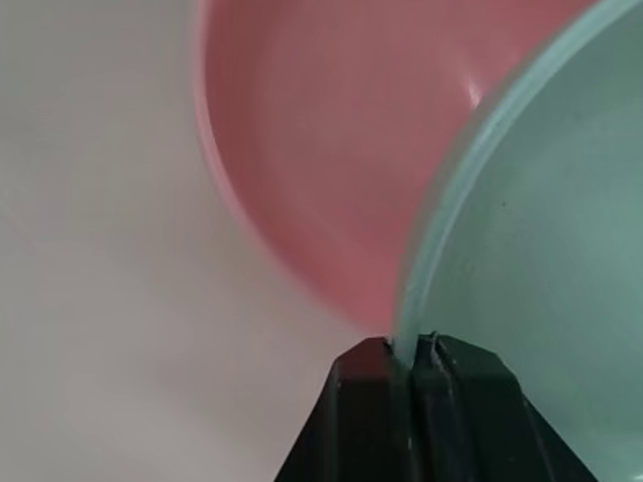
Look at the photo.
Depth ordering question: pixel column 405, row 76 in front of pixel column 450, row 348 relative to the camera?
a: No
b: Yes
a
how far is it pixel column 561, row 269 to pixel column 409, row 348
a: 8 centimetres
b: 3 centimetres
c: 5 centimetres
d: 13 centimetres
c
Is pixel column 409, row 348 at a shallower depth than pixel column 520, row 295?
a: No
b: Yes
b
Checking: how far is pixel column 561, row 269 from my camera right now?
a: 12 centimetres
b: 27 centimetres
a
